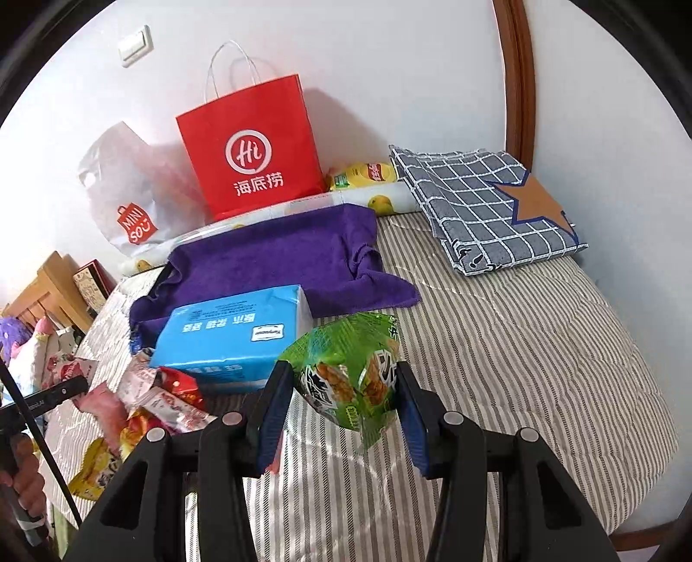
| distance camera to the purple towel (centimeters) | 38.0 |
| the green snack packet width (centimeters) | 4.8 |
